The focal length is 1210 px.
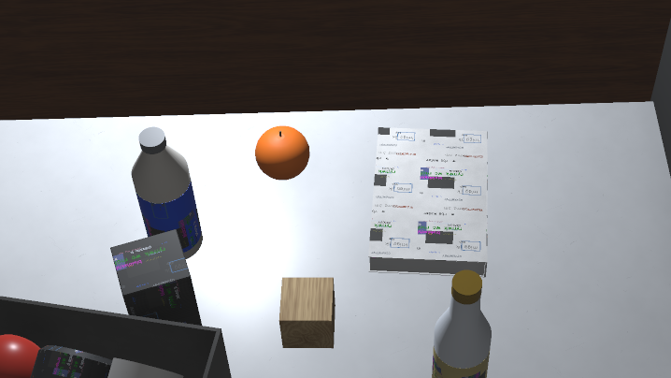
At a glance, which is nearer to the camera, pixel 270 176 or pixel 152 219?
pixel 152 219

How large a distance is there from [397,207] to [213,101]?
0.368 m

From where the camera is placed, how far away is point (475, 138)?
156.8 centimetres

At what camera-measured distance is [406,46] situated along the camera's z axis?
164.2cm

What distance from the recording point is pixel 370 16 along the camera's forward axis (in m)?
1.598

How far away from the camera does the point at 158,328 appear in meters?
1.256

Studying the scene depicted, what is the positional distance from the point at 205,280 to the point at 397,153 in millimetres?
297

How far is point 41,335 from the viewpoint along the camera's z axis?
1.317m

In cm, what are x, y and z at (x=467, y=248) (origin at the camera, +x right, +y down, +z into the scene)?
(16.0, 7.2, 145.9)

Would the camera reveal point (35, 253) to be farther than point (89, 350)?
Yes

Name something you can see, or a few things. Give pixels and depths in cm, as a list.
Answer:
- bottle (461,351): 124.0 cm
- book (429,202): 150.5 cm
- block (307,312): 137.7 cm

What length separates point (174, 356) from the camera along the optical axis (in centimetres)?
129.5

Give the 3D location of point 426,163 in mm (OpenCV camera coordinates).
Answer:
(117, -33, 1544)

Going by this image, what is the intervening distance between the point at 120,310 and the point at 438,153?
44.8 cm

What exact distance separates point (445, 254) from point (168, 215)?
0.335 meters

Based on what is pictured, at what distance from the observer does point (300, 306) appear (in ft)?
4.537

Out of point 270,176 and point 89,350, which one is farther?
point 270,176

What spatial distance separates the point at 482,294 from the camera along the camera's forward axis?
4.775 ft
